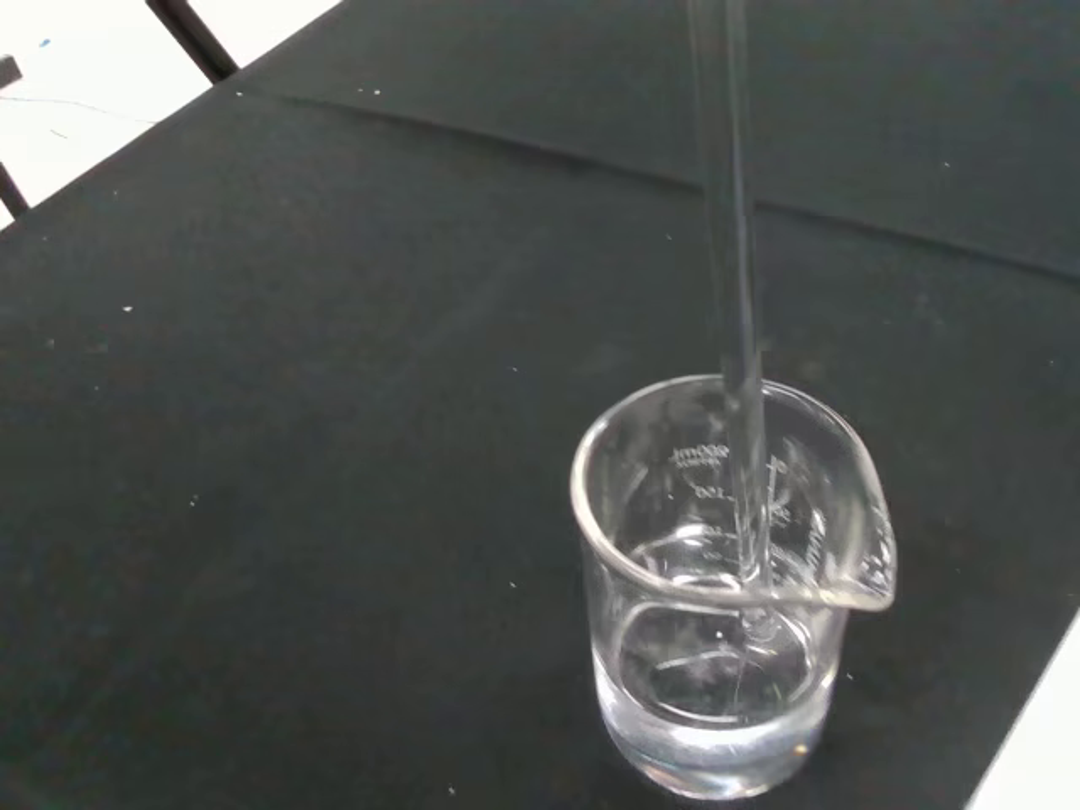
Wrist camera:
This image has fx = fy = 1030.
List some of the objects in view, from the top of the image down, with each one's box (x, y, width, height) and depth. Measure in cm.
1. glass stirring rod: [688, 0, 82, 586], 58.0 cm
2. clear glass beaker: [570, 376, 326, 422], 26.2 cm

